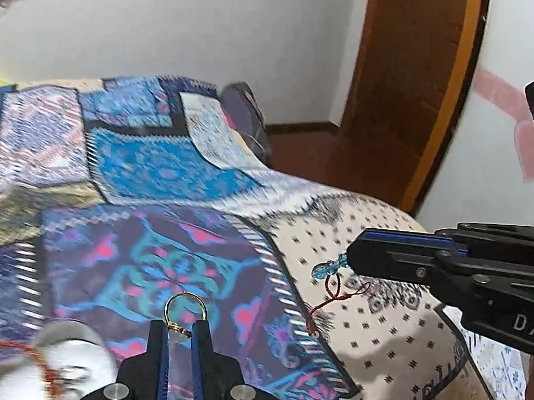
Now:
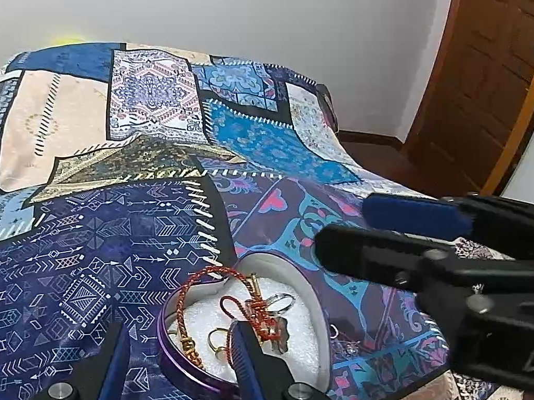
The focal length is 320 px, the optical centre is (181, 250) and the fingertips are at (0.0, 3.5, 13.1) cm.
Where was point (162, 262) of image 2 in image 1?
out of view
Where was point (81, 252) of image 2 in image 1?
out of view
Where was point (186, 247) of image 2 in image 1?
[10, 316]
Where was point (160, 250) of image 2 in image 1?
out of view
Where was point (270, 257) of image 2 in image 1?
[69, 325]
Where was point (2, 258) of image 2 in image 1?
out of view
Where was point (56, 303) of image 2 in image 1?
out of view
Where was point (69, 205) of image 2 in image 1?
out of view
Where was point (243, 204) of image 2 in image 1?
[70, 260]
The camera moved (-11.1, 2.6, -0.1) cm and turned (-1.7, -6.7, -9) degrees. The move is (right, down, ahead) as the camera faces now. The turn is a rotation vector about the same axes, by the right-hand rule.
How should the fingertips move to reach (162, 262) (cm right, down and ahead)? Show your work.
Same point in image 1: out of view, so can't triangulate
Depth by eye ≈ 21.7 cm
Right of the camera = (x - centre x) × depth / focal length = (162 - 181) × 21.7 / 320 = -1.3 cm
Down from the camera = (y - centre y) × depth / focal length = (262 - 250) × 21.7 / 320 = 0.8 cm
Offset = (right, down, depth) - fingertips = (-1.3, 0.8, 21.7) - (0.0, 3.5, 13.1) = (-1.3, -2.7, 8.6) cm
Between the fingers? no
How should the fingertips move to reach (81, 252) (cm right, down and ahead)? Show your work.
Same point in image 1: out of view, so can't triangulate
Depth by eye ≈ 21.1 cm
Right of the camera ≈ -6.9 cm
Down from the camera ≈ 0.1 cm
Offset = (right, down, depth) - fingertips = (-6.9, 0.1, 21.1) - (0.0, 3.5, 13.1) = (-6.9, -3.4, 8.0) cm
Between the fingers? no
